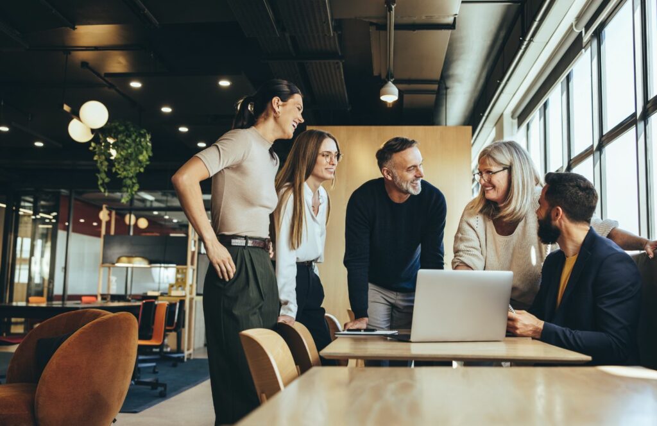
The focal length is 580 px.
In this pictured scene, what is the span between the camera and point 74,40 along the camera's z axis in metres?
6.65

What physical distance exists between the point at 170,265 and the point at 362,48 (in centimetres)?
554

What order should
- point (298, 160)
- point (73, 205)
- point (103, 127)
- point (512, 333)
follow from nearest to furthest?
point (512, 333) → point (298, 160) → point (103, 127) → point (73, 205)

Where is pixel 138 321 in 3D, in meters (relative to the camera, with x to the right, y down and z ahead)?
(-2.31, 1.32, 7.08)

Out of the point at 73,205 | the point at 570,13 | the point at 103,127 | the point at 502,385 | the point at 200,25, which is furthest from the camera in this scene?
the point at 73,205

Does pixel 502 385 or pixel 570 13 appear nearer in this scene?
pixel 502 385

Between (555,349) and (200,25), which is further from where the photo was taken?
(200,25)

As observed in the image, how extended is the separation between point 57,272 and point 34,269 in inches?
17.1

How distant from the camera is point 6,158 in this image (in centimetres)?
1106

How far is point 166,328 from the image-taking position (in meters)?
7.99

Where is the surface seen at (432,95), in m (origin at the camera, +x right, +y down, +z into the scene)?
(1.34, -1.51, 7.50)

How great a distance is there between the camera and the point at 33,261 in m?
12.0

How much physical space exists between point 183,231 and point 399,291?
11936 millimetres

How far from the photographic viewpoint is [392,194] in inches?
114

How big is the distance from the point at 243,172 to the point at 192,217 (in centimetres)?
26

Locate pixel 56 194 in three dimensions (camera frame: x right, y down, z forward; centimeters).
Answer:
(-563, -39, 1203)

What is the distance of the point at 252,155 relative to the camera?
2.14 m

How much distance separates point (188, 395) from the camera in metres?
6.04

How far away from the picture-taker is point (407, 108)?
319 inches

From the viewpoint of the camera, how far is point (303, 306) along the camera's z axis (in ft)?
8.52

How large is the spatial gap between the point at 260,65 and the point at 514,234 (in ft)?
17.8

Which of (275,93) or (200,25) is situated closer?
(275,93)

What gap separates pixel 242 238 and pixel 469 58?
6.37 metres
